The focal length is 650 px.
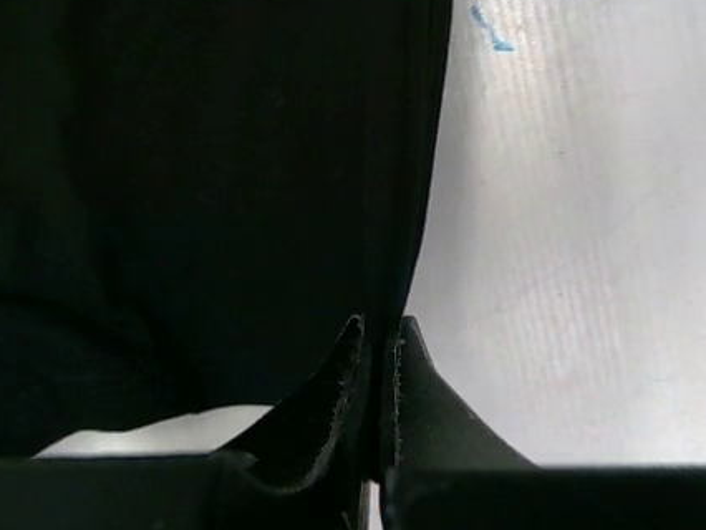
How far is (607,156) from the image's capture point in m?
0.177

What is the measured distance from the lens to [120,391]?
0.192m

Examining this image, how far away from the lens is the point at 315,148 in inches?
7.06

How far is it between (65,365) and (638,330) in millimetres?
164

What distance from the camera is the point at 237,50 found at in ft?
0.576

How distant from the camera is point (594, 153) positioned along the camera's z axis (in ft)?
0.580

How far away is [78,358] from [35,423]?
2.5 centimetres

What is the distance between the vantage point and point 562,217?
0.181m

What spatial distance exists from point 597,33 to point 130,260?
146 mm

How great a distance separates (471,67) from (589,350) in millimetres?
89

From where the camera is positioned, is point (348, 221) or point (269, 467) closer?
point (269, 467)

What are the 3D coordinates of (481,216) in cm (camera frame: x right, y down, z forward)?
(3.7, -1.4, 18.2)

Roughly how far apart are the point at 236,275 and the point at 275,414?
9.8 centimetres

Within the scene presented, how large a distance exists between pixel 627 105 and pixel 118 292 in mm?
153

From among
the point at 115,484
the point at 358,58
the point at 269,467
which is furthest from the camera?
the point at 358,58

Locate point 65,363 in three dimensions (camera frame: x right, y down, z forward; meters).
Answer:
(-0.080, 0.027, 0.192)

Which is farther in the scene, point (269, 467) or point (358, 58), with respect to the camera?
point (358, 58)

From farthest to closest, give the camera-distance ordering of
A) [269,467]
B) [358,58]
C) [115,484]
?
[358,58] → [269,467] → [115,484]

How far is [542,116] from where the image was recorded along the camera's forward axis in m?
0.176

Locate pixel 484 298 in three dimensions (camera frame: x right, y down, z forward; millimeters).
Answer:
(38, 10, 186)

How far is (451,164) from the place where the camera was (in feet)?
0.592

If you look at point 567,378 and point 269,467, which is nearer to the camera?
point 269,467

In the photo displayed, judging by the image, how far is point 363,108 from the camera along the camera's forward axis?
0.176 metres
